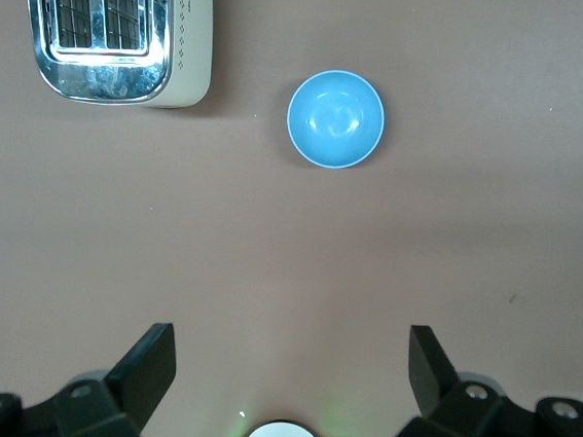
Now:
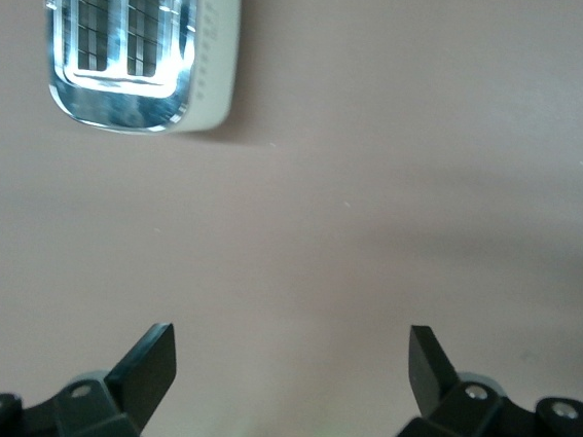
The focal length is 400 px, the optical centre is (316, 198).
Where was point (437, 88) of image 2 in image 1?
[407, 50]
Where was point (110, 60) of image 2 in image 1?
[91, 36]
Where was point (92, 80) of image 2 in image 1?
[75, 56]
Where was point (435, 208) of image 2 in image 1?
[414, 165]
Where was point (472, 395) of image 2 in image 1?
on the gripper
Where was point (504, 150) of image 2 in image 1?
[475, 105]
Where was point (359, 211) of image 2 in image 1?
[342, 174]
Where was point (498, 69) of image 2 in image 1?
[462, 27]
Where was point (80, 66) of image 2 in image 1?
[63, 44]
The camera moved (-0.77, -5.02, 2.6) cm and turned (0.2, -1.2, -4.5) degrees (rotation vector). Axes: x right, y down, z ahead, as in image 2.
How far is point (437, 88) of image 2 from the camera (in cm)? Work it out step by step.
In image 1: (407, 50)
Lens distortion: small
With the camera's turn undone = (407, 50) rotated by (-0.2, 1.2, 4.5) degrees = (427, 59)
Disparity in y = 59 - 88 = -29 px
Pixels from centre = 59 - 198 = -139 px
Depth = (focal length * move down - pixels from centre * move ahead) / disparity = (400 * (-5.02) - (-139) * 2.6) / (-29) = (-2008 - (-361.4)) / (-29) = -1646.6 / (-29) = 56.8 cm
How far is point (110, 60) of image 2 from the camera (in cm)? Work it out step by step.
In image 1: (91, 36)
Lens distortion: small
With the camera's turn undone = (91, 36) rotated by (-0.2, 1.2, 4.5) degrees = (115, 23)
Disparity in y = 23 - 60 = -37 px
Pixels from centre = 23 - 198 = -175 px
Depth = (focal length * move down - pixels from centre * move ahead) / disparity = (400 * (-5.02) - (-175) * 2.6) / (-37) = (-2008 - (-455)) / (-37) = -1553 / (-37) = 42.0 cm
